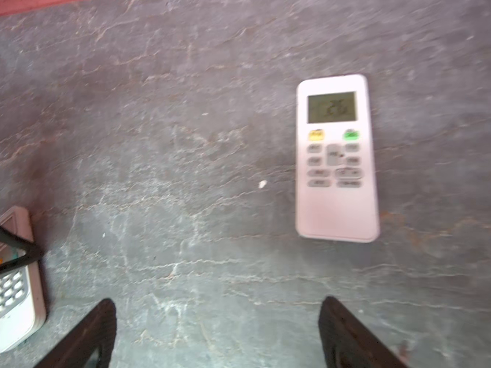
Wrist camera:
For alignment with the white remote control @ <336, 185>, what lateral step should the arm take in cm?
right 9.5
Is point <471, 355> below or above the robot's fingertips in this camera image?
below
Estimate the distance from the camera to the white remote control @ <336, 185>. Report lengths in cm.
18.7
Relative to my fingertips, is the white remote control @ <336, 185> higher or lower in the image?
higher
